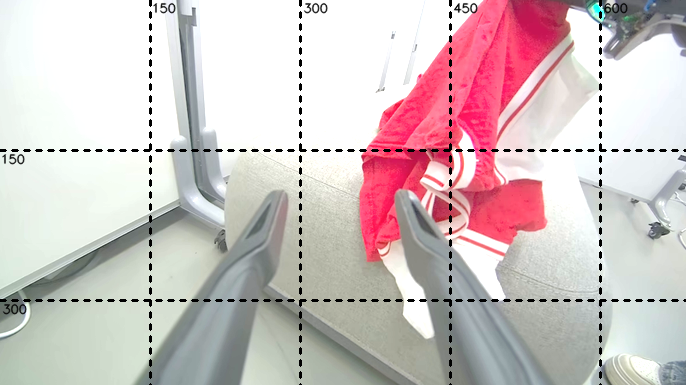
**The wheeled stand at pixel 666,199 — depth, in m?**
1.097

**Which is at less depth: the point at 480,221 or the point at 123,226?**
point at 480,221

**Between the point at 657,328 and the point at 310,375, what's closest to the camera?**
point at 310,375

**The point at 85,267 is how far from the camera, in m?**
0.602

